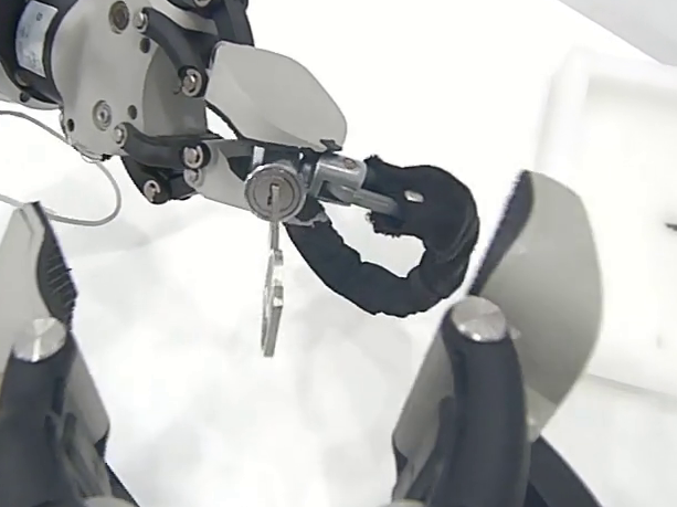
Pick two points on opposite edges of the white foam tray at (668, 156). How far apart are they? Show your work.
Actual size ≈ 25.4 cm
Edge pixels: (639, 386), (667, 66)
Apparent size = √((667 - 639)² + (386 - 66)²) = 321 px
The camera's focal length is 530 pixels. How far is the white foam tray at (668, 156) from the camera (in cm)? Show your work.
Distance = focal length × actual size / apparent size = 530 × 25.4 / 321 = 41.9 cm
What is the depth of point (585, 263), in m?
0.085
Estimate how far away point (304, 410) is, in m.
0.454
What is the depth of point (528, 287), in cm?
8.6
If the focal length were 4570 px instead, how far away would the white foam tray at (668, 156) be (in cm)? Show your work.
Distance = focal length × actual size / apparent size = 4570 × 25.4 / 321 = 361.6 cm
